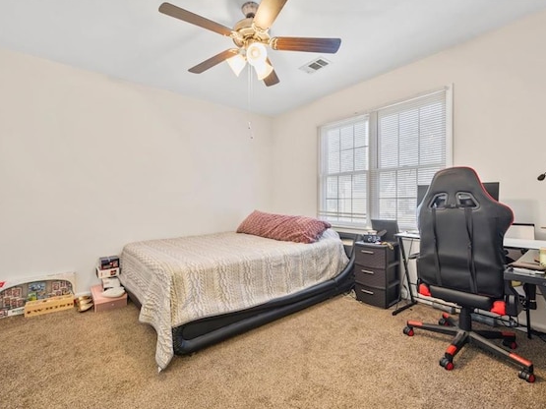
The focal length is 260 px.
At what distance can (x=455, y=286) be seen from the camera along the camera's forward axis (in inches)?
70.6

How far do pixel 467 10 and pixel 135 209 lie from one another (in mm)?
3720

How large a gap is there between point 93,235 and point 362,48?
3.44 m

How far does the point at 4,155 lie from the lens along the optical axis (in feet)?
7.86

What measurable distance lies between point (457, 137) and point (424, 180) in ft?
1.67

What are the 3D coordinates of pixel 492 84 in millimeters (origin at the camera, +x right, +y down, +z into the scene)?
(1916, -1057, 2411)

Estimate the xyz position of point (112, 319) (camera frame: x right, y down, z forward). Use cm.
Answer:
(-148, 105, 236)

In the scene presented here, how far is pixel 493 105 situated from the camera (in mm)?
2416

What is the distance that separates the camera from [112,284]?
2.76 m

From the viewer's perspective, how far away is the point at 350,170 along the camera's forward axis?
3.59 metres

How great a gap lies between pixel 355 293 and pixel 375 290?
0.82 ft

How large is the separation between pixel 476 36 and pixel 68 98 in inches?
160

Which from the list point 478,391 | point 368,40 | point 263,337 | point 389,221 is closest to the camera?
point 478,391

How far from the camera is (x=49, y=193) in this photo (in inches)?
104

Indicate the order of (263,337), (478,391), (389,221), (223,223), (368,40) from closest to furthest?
1. (478,391)
2. (263,337)
3. (368,40)
4. (389,221)
5. (223,223)

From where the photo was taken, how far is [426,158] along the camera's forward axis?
2.87 m

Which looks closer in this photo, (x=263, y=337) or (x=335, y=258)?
(x=263, y=337)

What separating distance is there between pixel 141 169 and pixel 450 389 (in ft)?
11.4

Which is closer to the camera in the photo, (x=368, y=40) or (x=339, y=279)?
(x=368, y=40)

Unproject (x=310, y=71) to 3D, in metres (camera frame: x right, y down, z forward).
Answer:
(0.41, -1.50, 3.00)

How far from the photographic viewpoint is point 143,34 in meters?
2.25

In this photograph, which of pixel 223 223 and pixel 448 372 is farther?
pixel 223 223

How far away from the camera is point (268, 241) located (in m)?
3.04
